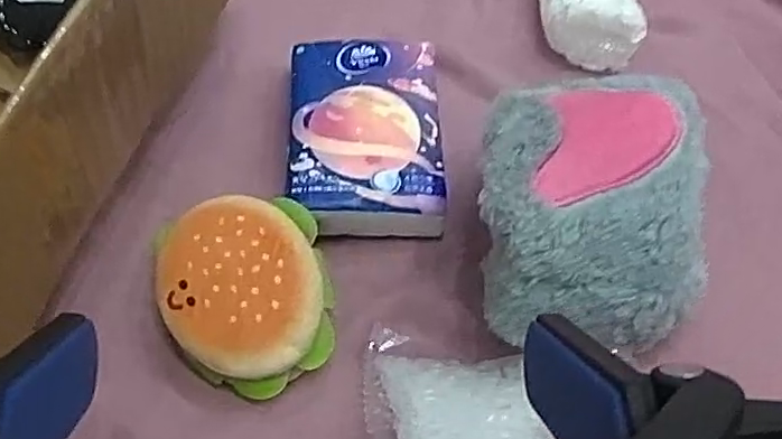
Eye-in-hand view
Question: Which half of the photo would a careless crop have to discard to lose the white wad, left or right?
Answer: right

Question: If someone who confuses left with right were asked to point at the object on the right here, which would they point at, the blue tissue pack or the white wad?
Answer: the blue tissue pack

Question: Is it accurate to tell a viewer of this photo that the burger plush sits on the right side of the blue tissue pack?
Answer: no

Question: Should a rope on the open cardboard box seen at <142, 9> be pulled rightwards to centre it in the frame?
Answer: yes

